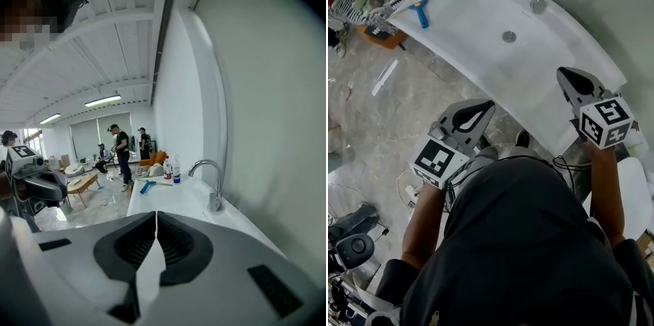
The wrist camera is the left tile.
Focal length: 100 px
In this picture, how far from the camera is the spray bottle located at (175, 171)? Roughly is fine. Tell me briefly.
Answer:
Roughly 72 cm from the viewpoint.
In this picture, how far from the camera is point (82, 223)? Roughly is fine. Tell me briefly.
Answer:
Roughly 108 cm from the viewpoint.
In this picture, how far from the camera is the curved faucet located at (215, 201)? Roughly is fine. Tell me briefly.
Answer:
Roughly 39 cm from the viewpoint.
In this picture, how far from the camera is point (194, 110)? Roughly is fine. Tell me briefly.
Answer:
Roughly 67 cm from the viewpoint.
In this picture, how far from the camera is point (114, 105)? Roughly is fine. Tell me briefly.
Answer:
Roughly 338 cm from the viewpoint.
